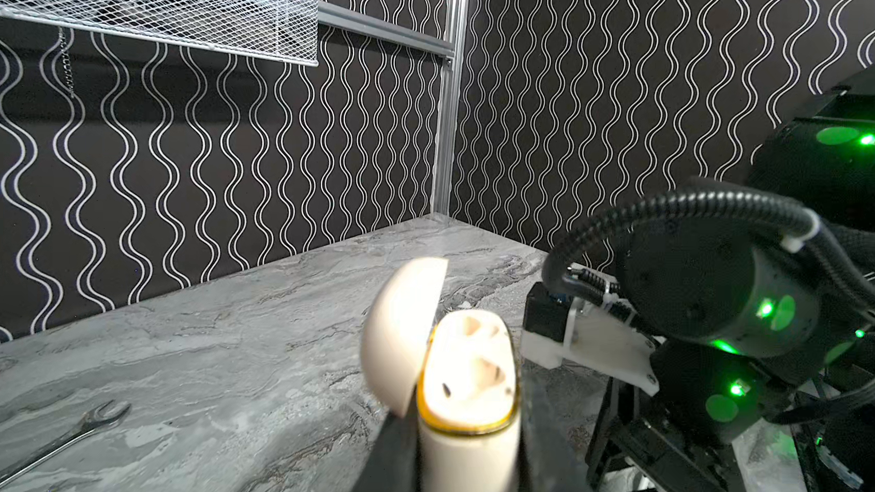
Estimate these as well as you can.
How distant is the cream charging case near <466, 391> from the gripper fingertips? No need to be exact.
3 cm
